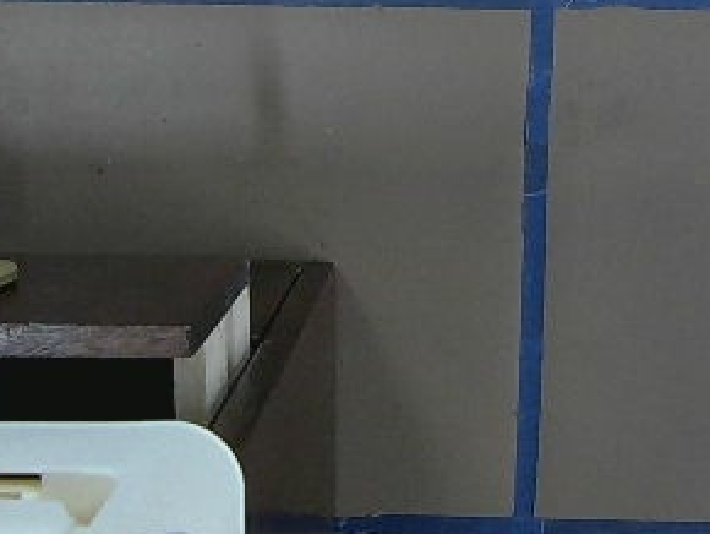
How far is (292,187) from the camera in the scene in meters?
0.500

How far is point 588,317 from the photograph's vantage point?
19.71 inches

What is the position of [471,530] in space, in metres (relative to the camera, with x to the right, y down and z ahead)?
(0.053, 0.119, 0.531)

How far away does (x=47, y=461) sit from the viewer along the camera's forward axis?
0.277 meters

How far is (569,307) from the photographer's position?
0.500 metres

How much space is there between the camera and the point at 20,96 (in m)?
0.502

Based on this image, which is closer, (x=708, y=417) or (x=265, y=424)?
(x=265, y=424)

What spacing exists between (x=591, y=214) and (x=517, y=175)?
0.036m

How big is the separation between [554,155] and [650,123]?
0.141 ft

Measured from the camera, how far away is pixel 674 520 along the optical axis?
20.47 inches

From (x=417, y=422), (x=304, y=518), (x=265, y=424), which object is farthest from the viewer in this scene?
(x=417, y=422)

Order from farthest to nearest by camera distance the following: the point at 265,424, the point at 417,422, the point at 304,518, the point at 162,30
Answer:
the point at 417,422, the point at 162,30, the point at 304,518, the point at 265,424

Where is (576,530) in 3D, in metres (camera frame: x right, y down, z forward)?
(0.101, 0.119, 0.526)

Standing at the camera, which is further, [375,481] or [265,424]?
[375,481]

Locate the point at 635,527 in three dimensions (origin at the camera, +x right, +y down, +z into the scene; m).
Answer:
(0.127, 0.118, 0.523)

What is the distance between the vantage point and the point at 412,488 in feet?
1.735

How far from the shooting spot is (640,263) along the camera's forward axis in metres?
0.492

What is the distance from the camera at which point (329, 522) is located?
20.32 inches

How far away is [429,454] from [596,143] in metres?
0.159

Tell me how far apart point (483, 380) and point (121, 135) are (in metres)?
0.192

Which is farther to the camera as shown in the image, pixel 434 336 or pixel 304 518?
pixel 434 336

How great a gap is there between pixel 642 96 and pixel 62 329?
0.260 m

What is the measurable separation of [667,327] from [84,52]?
280mm
